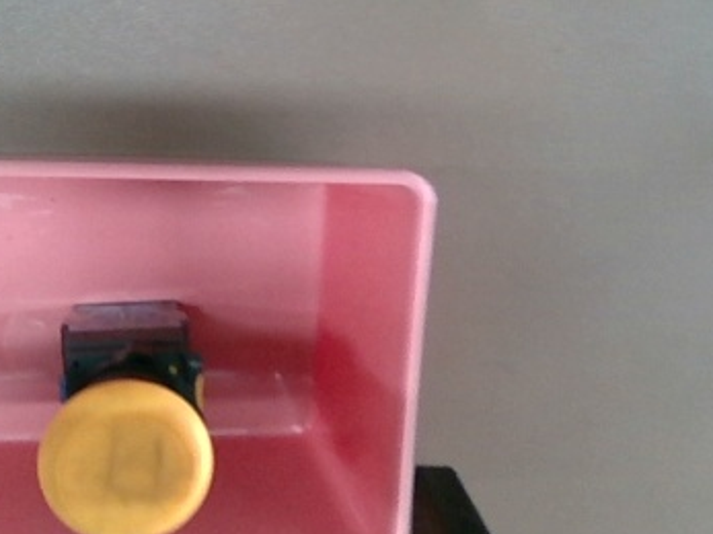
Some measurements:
Q1. In image coordinates, is the end effector's position right of the pink bin at [377, 296]? Answer in JSON.
A1. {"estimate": false}

Q2. In the image, does the gripper appear to the left of the yellow button at [126, 463]? Answer in JSON.
A2. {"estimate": false}

Q3. Within the camera frame, is the yellow button at [126, 463] situated up or down from the pink bin at [377, 296]? Answer in JSON.
A3. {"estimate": "down"}

